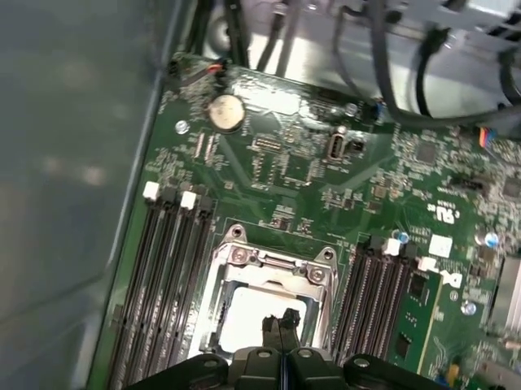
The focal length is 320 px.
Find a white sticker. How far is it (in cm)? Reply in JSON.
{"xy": [440, 247], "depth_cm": 19.7}
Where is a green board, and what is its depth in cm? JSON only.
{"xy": [266, 174], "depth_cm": 19.3}
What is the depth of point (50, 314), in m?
0.133
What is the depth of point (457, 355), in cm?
19.7
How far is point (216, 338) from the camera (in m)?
0.188
